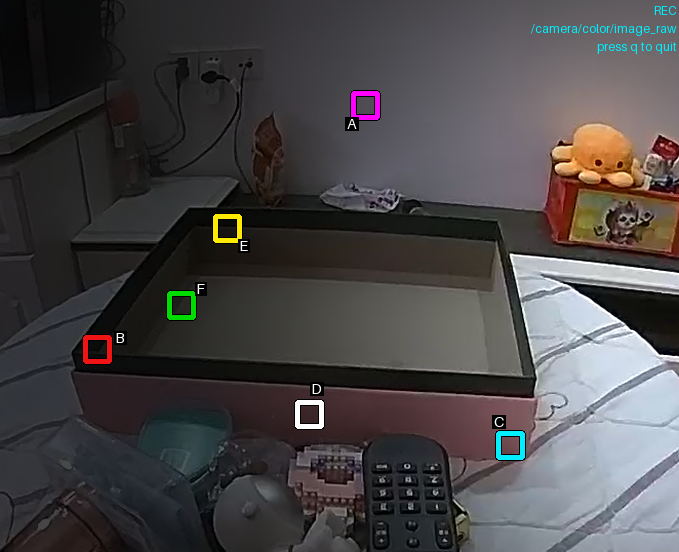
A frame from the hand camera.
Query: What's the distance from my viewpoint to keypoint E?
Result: 0.570 m
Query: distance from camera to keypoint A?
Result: 1.545 m
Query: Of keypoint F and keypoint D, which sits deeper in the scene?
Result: keypoint F
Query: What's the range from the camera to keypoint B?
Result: 0.397 m
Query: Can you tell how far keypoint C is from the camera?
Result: 0.352 m
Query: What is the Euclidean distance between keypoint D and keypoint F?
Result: 0.210 m
